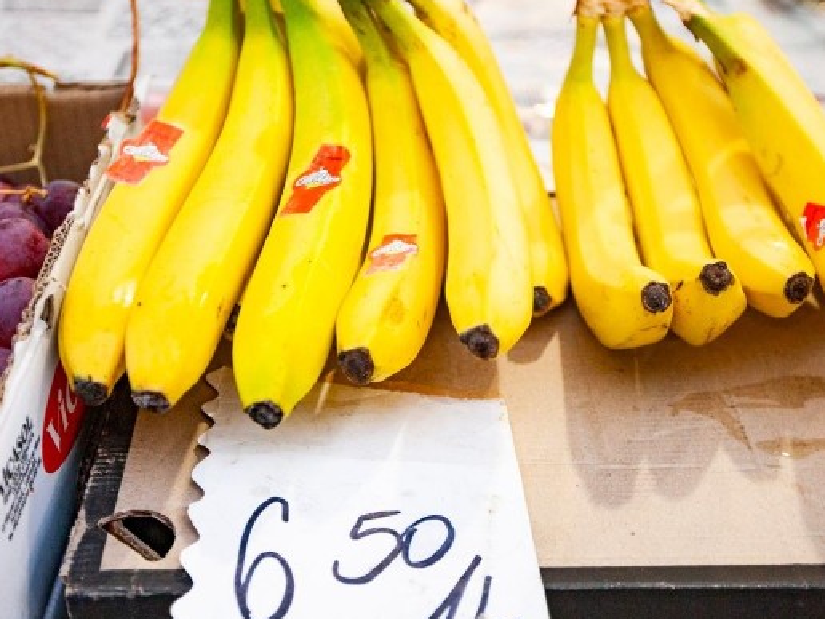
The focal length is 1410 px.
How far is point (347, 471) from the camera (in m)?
0.439
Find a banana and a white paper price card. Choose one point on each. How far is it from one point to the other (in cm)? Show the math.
Banana: pixel (304, 213), depth ≈ 45.6 cm
White paper price card: pixel (363, 562), depth ≈ 41.6 cm
Offset across the image ≈ 10.7 cm
Depth offset = 45.6 - 41.6 = 4.0 cm
Straight-line distance = sqrt(offset across the image^2 + depth offset^2) = sqrt(10.7^2 + 4.0^2) = 11.4 cm
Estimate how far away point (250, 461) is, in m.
0.441
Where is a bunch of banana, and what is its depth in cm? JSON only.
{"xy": [147, 195], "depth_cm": 47.2}
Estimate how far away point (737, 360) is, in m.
0.491
